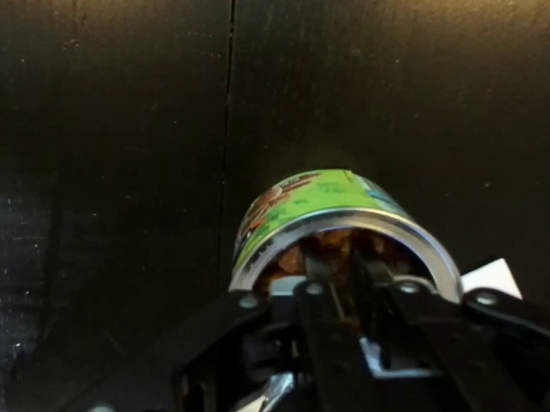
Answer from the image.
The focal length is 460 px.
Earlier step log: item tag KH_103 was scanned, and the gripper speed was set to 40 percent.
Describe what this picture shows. An open can with a green label, holding reddish-brown contents, sits on a dark surface with black gripper parts in front of it.
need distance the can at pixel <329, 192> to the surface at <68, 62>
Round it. 12 centimeters
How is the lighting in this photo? Dim, with brighter patches along the top
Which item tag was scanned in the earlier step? KH_103
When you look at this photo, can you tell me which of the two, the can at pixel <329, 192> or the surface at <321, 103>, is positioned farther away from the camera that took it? the surface at <321, 103>
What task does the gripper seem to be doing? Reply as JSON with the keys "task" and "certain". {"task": "reaching for or grasping an open can", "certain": false}
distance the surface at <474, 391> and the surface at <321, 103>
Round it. 14 centimeters
